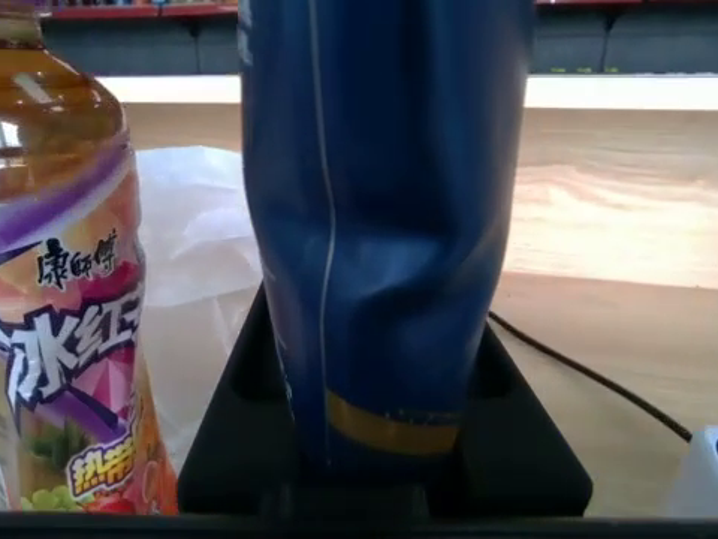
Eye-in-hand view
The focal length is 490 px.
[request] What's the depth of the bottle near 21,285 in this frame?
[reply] Around 4.4in
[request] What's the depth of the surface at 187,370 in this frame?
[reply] Around 11.3in
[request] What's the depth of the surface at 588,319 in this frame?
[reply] Around 16.2in
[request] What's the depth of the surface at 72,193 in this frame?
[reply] Around 4.5in
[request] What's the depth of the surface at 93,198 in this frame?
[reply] Around 4.7in
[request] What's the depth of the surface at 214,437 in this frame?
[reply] Around 2.8in
